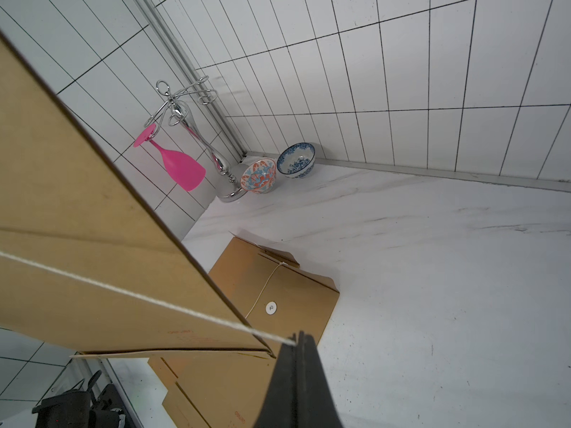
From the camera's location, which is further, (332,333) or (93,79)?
(93,79)

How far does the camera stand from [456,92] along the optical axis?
393mm

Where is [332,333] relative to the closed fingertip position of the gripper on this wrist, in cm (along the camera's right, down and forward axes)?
(8.1, 15.3, 33.9)

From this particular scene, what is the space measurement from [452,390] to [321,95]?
56.6 cm

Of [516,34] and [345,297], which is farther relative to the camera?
[345,297]

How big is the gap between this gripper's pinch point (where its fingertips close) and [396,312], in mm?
380

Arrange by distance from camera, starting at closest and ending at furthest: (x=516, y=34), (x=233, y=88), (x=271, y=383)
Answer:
(x=271, y=383) < (x=516, y=34) < (x=233, y=88)

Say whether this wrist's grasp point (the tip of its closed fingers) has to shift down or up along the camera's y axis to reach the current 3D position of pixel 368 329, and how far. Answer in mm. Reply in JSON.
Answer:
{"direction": "down", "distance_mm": 138}

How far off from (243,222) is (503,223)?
0.598 metres

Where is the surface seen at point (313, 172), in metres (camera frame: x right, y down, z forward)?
(0.086, -0.117, 0.710)

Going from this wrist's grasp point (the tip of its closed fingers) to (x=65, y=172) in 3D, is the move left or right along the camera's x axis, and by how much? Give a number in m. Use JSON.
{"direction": "left", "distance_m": 0.073}

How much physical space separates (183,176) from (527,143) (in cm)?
75.1

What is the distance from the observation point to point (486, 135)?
0.413 m

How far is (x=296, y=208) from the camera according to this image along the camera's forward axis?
2.142 feet

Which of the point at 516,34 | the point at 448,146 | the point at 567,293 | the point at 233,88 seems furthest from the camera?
the point at 233,88

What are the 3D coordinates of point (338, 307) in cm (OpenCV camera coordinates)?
(10.3, 16.7, 45.5)

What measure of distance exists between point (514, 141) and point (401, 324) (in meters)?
0.352

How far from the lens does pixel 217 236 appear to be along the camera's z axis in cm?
72.9

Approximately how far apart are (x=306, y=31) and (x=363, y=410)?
62.7cm

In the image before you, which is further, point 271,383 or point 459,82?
point 459,82

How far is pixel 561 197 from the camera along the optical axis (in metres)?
0.396

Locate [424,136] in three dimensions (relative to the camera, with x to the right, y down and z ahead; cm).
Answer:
(29.2, -15.1, 48.6)

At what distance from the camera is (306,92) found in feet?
1.914

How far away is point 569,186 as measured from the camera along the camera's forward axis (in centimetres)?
39.6

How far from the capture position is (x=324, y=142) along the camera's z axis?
675 mm

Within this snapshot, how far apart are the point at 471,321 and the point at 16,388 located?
1.014m

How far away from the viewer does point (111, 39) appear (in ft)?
2.054
